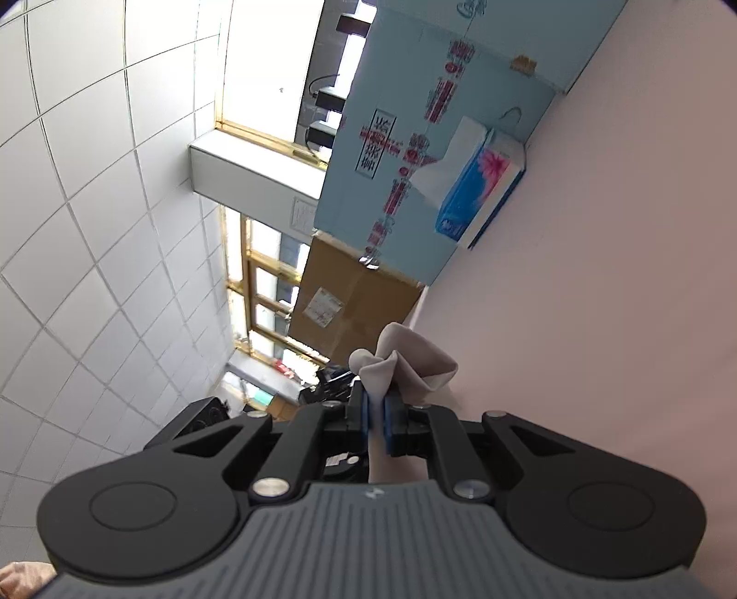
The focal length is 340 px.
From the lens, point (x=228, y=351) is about 511 cm away.
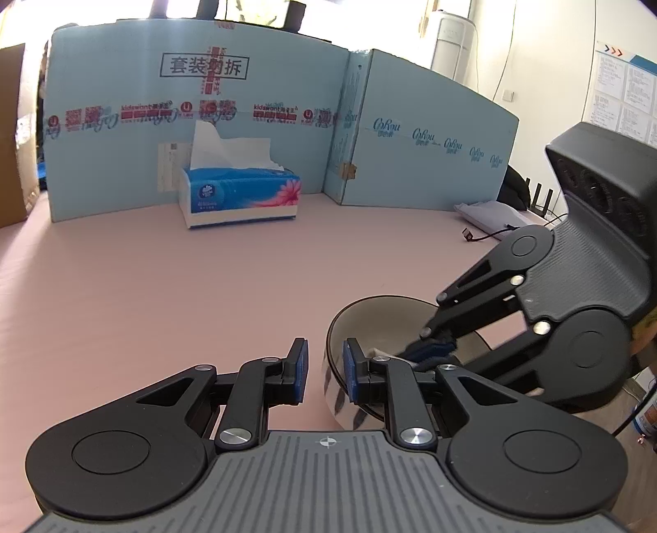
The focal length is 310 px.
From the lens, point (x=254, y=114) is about 41 cm away.
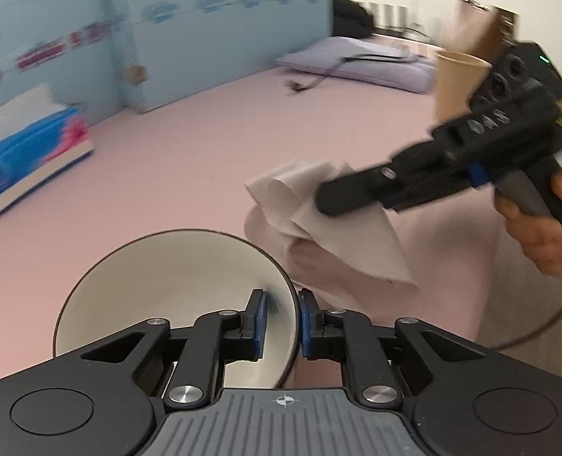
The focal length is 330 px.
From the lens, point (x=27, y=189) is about 29 cm away.
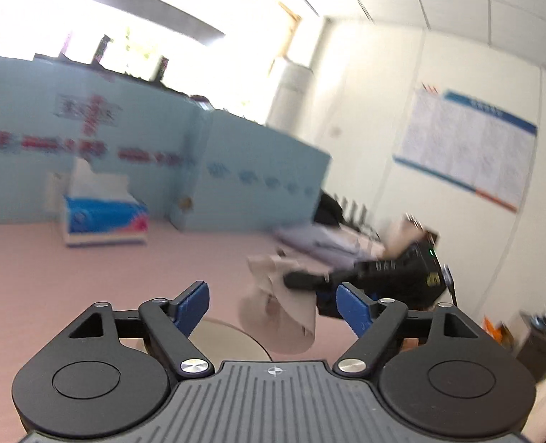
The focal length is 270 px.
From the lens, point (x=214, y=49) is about 248 cm away.
